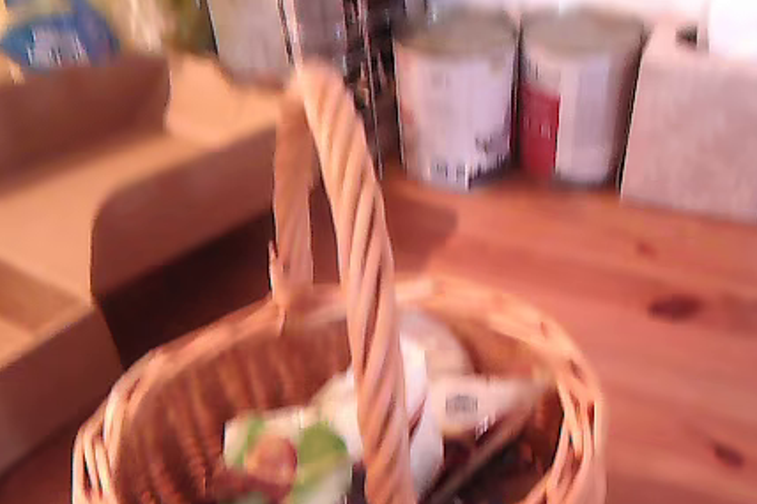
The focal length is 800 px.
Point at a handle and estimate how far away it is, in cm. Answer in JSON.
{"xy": [317, 110], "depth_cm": 22.8}
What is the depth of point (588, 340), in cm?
53.9
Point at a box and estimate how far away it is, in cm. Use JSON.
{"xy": [711, 121], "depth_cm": 59.1}
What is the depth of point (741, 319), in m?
0.554
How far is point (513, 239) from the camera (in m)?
0.630
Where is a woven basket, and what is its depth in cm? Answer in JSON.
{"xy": [145, 455], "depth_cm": 34.8}
